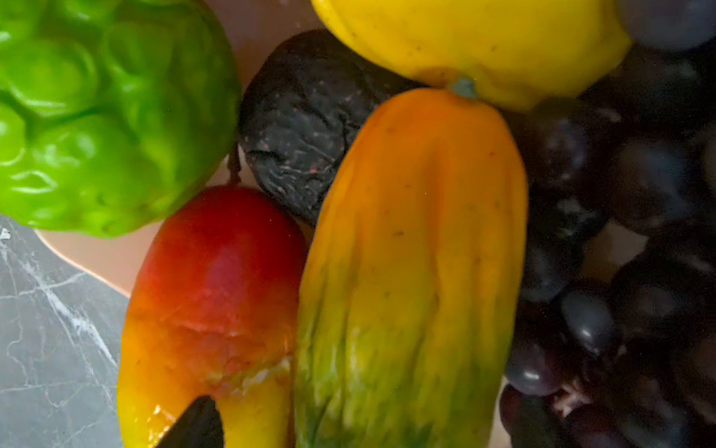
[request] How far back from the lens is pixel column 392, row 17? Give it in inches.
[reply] 3.5in
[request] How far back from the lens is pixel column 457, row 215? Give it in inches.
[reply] 3.5in
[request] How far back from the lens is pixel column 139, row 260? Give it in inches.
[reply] 6.2in
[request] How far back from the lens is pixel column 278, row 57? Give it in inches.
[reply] 4.9in
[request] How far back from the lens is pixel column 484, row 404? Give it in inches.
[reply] 3.9in
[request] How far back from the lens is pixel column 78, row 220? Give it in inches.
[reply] 4.0in
